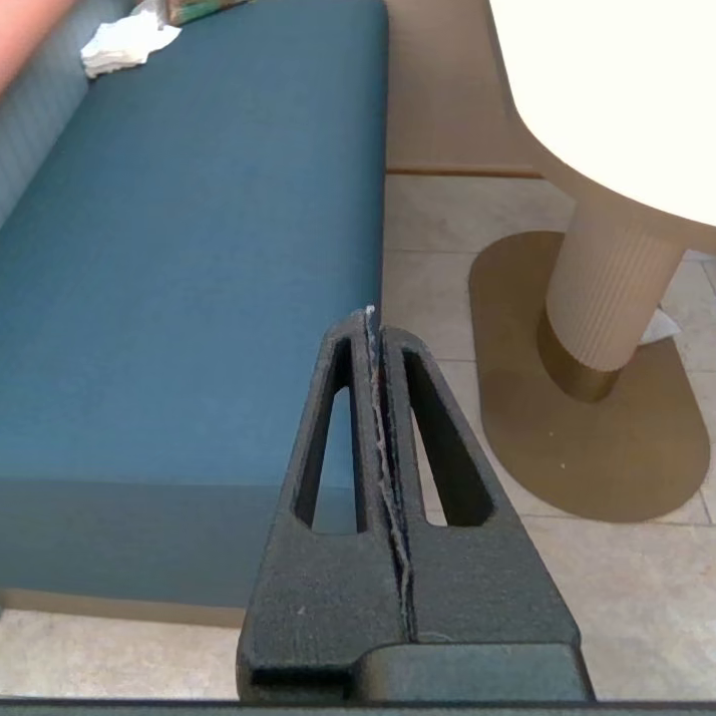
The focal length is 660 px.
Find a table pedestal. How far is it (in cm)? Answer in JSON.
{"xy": [591, 411], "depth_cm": 119.3}
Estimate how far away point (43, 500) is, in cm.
64.2
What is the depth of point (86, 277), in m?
0.792
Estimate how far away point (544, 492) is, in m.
1.090
